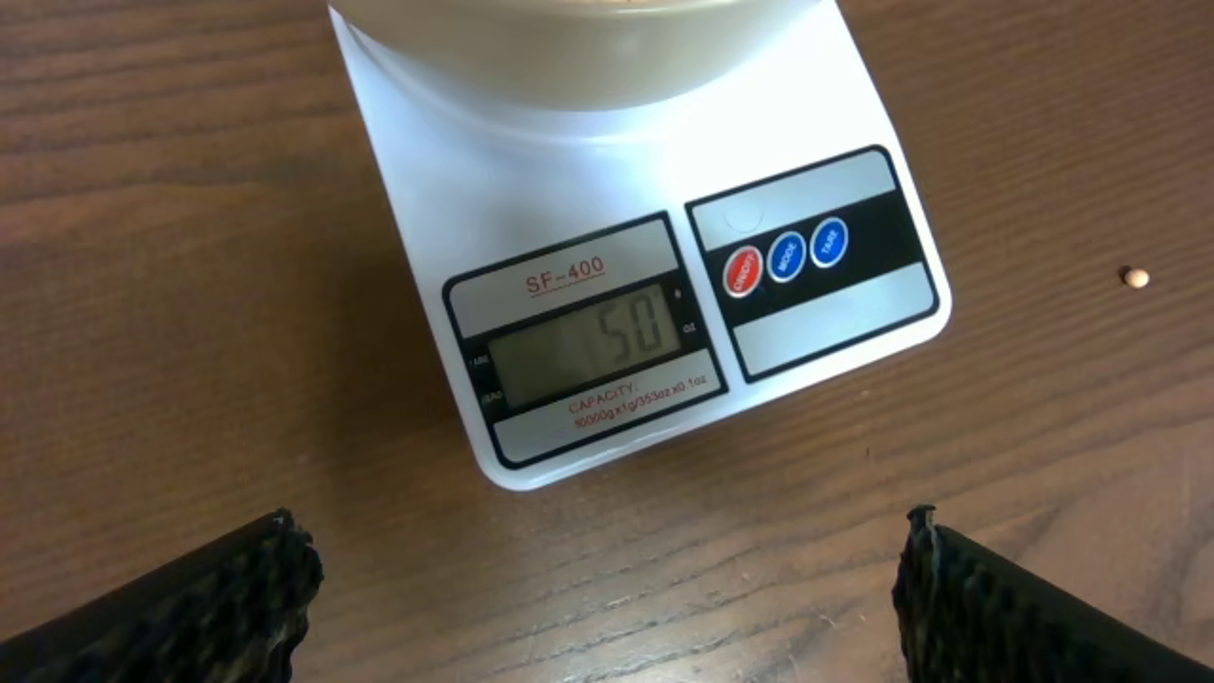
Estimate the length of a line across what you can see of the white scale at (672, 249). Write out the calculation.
True size ~ 14.7 cm
Opposite edges: (408, 258), (879, 101)
Size in pixels = sqrt((879 - 408)**2 + (258 - 101)**2) = 496 px
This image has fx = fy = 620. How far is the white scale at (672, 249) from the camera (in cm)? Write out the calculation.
Distance from the camera = focal length * true size / size in pixels = 620 * 14.7 / 496 = 18.4 cm
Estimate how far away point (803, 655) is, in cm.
18.0
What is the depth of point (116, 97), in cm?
19.0
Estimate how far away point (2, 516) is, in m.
0.166
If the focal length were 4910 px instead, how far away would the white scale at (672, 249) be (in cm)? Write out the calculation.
Distance from the camera = focal length * true size / size in pixels = 4910 * 14.7 / 496 = 145.5 cm
